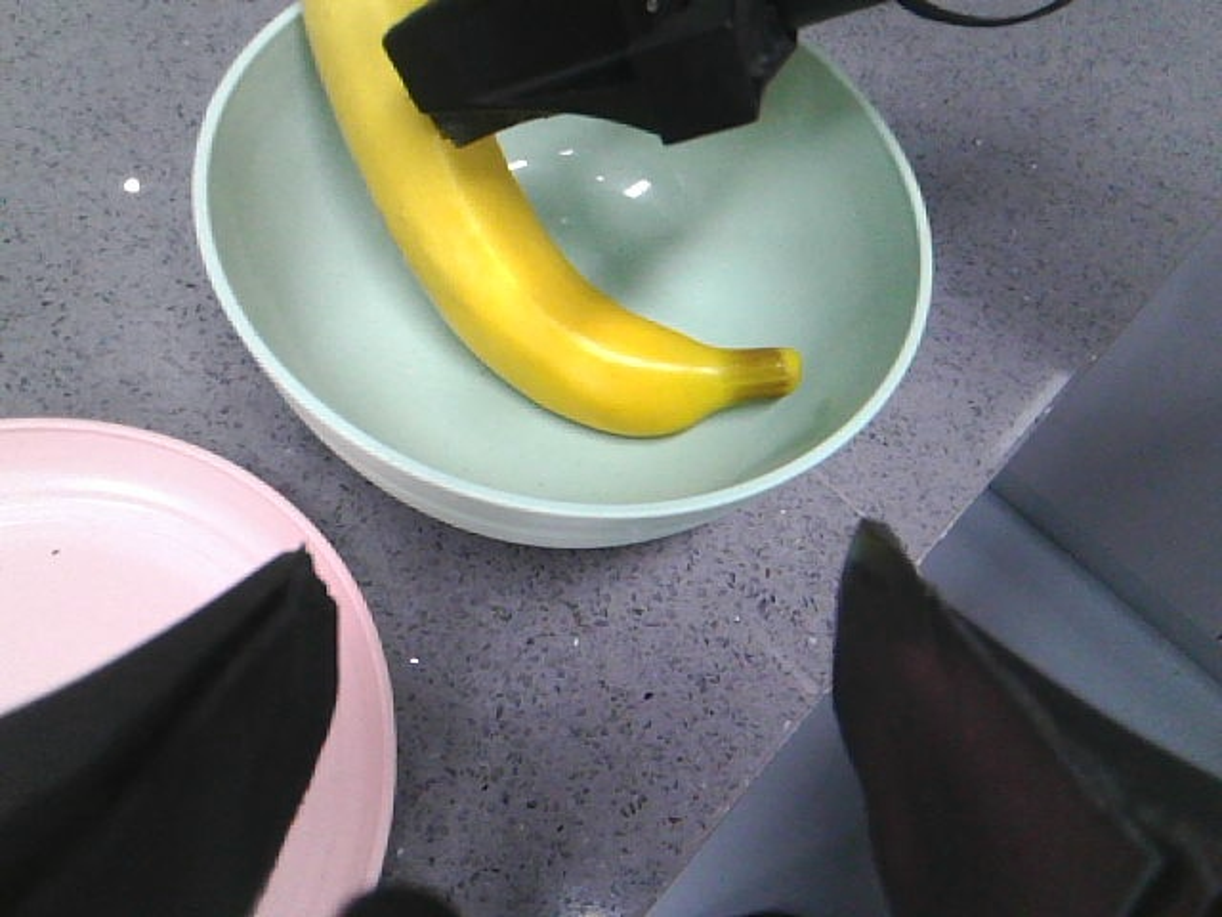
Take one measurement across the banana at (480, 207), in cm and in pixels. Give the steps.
Real size: about 15.6 cm
Edges: (310, 47), (703, 418)
Size in the image = sqrt((703 - 310)^2 + (418 - 47)^2) = 540 px
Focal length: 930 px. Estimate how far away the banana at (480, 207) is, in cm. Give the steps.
Distance = focal length * real size / size in the image = 930 * 15.6 / 540 = 26.9 cm
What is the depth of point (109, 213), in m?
0.334
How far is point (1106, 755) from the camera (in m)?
0.073
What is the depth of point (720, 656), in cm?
29.2
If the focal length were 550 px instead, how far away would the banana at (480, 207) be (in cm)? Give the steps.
Distance = focal length * real size / size in the image = 550 * 15.6 / 540 = 15.9 cm
